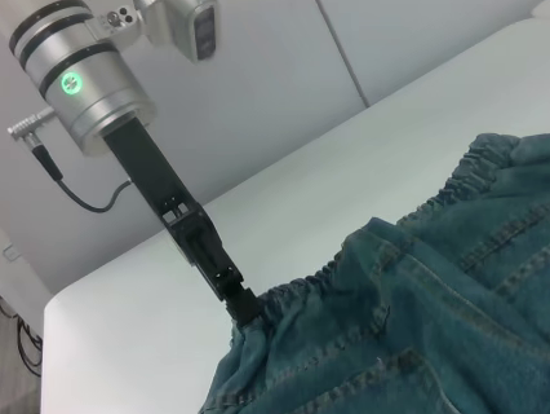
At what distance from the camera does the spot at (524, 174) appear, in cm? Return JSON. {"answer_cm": 51.1}
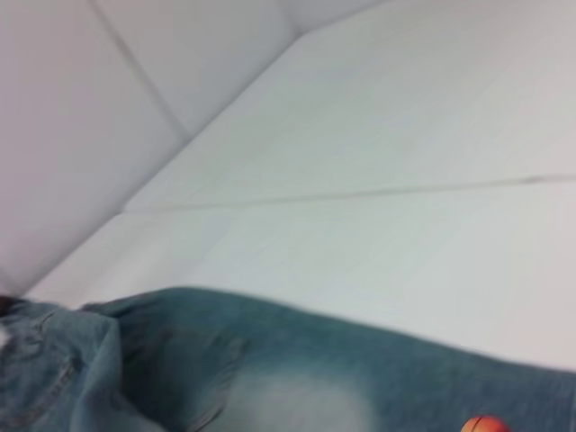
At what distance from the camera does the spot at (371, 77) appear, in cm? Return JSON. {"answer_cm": 80.3}
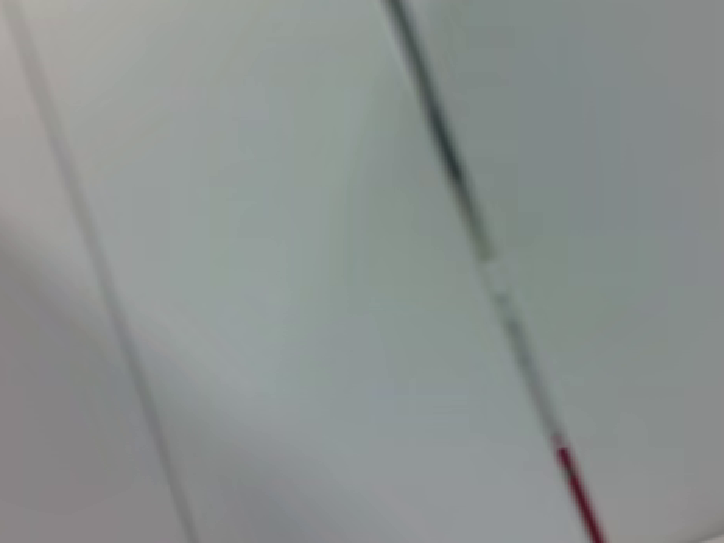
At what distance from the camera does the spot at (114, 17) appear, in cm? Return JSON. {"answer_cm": 81.1}
